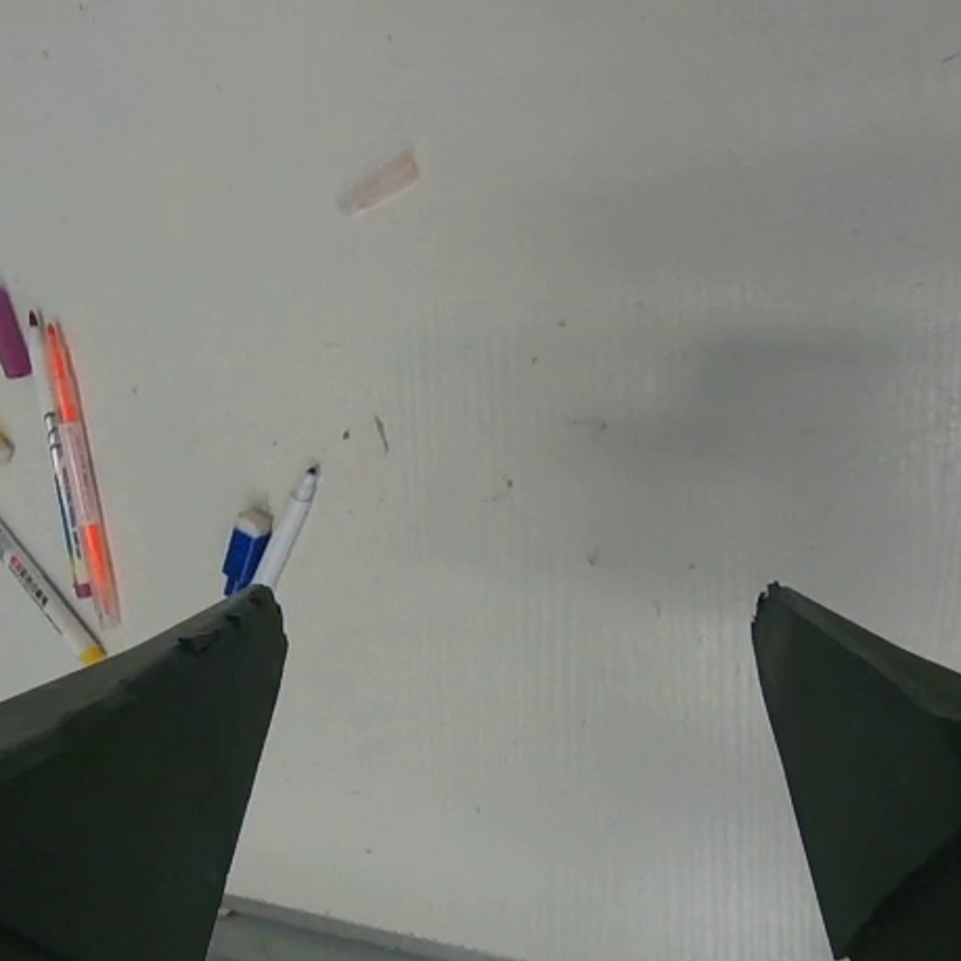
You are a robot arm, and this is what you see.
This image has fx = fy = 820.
The correct sideways move for the gripper to line up with the dark-tipped pen @ column 292, row 524 is to the left.
Relative to the blue cap @ column 243, row 549, the gripper is on the right.
